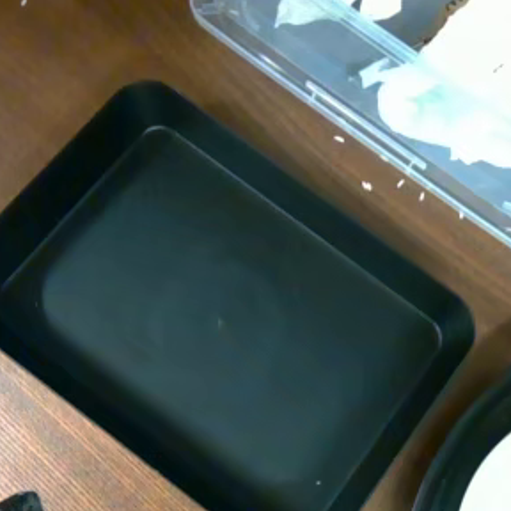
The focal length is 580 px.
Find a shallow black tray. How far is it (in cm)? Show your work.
Position in the image: (247, 339)
Opposite edges: (34, 180), (396, 451)
Size in the image = sqrt((396 - 34)^2 + (451 - 180)^2) = 452 px
Actual size: about 27.8 cm
Depth = focal length * actual size / size in the image = 580 * 27.8 / 452 = 35.7 cm
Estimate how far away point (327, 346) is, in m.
0.377
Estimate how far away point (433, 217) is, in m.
0.406
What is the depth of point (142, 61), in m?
0.412
